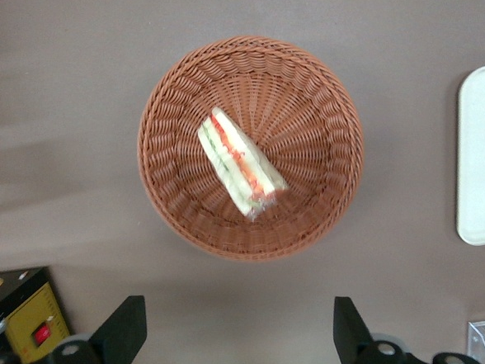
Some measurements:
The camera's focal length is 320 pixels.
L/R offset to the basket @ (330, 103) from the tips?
Maybe 9.5 centimetres right.
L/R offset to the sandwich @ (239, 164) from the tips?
Maybe 1.7 centimetres left.
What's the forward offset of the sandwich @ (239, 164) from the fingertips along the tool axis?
21.9 centimetres in the pointing direction.
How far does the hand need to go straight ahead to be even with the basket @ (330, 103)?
It's 26.6 centimetres.
